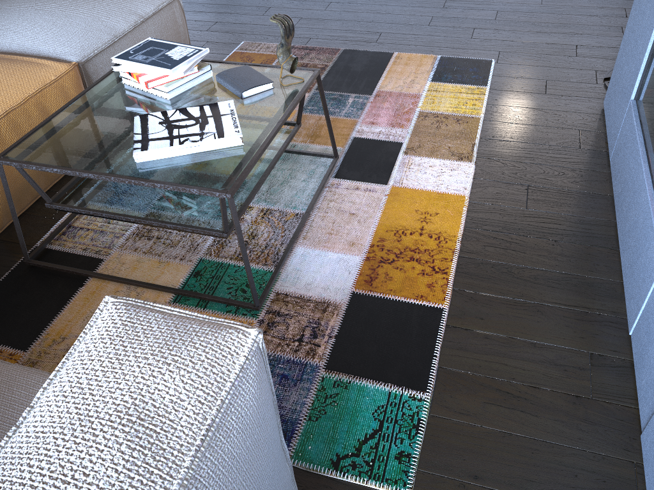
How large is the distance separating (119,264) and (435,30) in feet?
7.58

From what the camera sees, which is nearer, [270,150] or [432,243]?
[432,243]

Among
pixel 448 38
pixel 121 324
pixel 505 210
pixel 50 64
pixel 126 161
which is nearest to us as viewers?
pixel 121 324

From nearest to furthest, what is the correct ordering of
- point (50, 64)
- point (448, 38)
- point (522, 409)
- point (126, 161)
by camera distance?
point (522, 409), point (126, 161), point (50, 64), point (448, 38)

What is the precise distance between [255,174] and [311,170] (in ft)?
1.26

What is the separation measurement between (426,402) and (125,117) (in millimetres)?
1256

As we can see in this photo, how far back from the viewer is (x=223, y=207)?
154 cm

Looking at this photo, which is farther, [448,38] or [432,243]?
[448,38]

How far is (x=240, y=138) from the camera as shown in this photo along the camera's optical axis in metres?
1.62

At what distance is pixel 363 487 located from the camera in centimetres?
128

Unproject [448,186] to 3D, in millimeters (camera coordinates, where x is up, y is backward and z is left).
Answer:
(231, -2104, -452)

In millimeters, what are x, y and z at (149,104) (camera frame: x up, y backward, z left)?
(473, -1854, 580)

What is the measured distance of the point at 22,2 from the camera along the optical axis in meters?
2.72

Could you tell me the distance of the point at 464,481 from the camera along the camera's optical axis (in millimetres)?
1279

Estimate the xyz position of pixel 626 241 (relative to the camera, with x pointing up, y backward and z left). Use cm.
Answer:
(2, -173, -91)

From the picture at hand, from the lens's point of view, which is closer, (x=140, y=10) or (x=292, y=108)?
(x=292, y=108)

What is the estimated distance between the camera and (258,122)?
1728 millimetres

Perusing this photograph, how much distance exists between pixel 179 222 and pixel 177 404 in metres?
1.08

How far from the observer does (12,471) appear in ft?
2.15

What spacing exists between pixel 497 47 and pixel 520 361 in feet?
6.86

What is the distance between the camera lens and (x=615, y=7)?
3.38 metres

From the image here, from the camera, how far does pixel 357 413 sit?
1.41 metres

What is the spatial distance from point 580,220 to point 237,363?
5.09 ft
